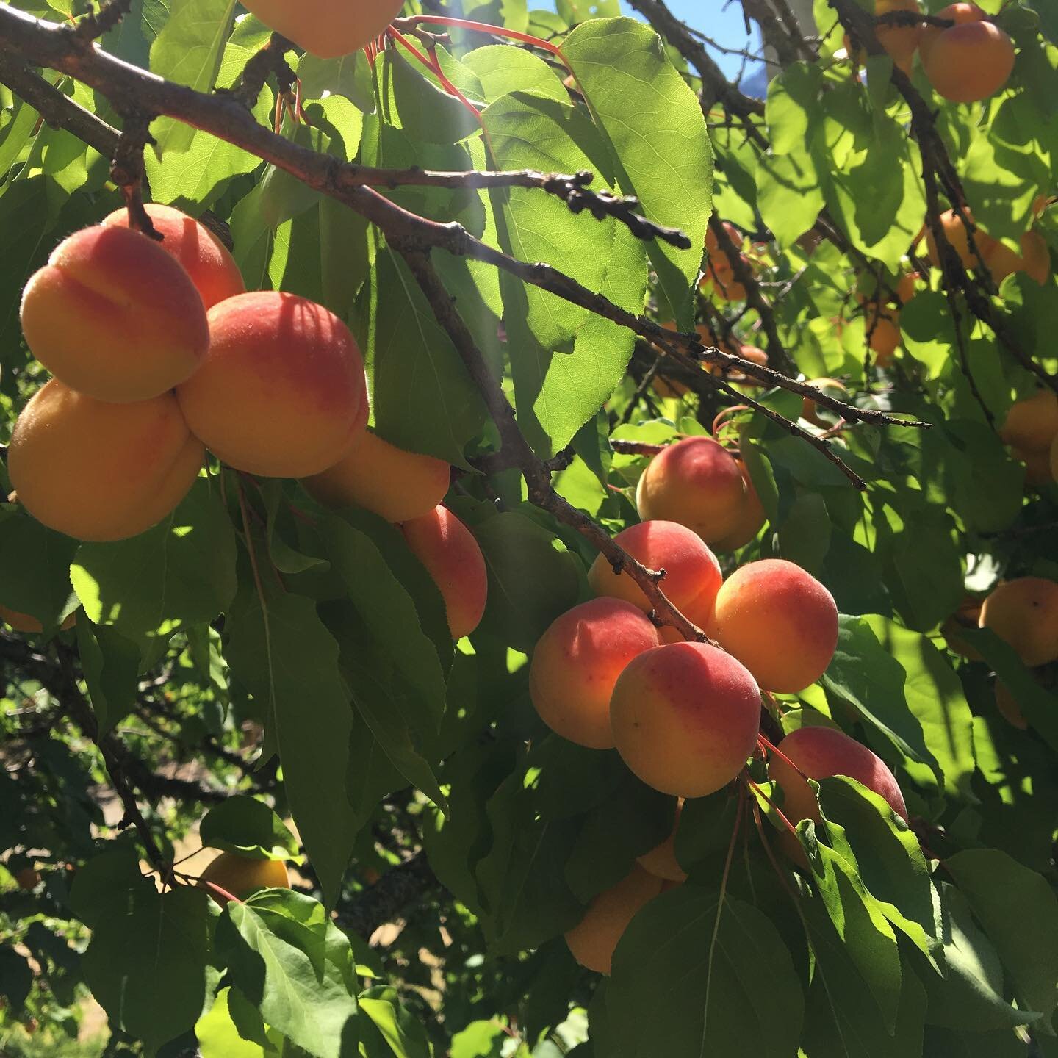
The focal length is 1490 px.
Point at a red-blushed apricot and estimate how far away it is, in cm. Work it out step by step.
Pixel: (101, 461)
Edges: (7, 457), (200, 466)
Apparent size = sqrt((200 - 7)^2 + (466 - 457)^2) = 193 px
Physical size ≈ 4.3 cm
Distance = focal length * physical size / apparent size = 1490 * 4.3 / 193 = 33.2 cm
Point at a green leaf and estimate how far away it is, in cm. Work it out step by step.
Pixel: (649, 139)
Edges: (608, 18), (689, 321)
Apparent size = sqrt((689 - 608)^2 + (321 - 18)^2) = 314 px
Physical size ≈ 8.4 cm
Distance = focal length * physical size / apparent size = 1490 * 8.4 / 314 = 39.9 cm
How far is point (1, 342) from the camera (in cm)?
42.5
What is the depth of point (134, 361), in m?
0.311
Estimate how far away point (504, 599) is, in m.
0.463
